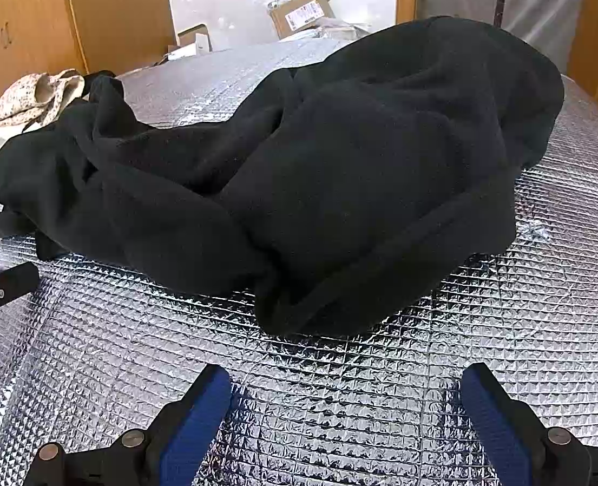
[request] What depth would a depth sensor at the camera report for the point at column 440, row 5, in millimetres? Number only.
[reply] 1103
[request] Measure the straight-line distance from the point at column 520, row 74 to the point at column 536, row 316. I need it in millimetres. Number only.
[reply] 125
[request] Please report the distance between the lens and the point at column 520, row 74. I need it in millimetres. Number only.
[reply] 131
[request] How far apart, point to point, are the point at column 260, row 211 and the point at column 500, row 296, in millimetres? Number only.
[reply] 108
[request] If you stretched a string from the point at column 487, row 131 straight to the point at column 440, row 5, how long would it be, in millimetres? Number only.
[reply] 1490
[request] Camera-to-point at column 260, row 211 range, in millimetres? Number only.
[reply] 128
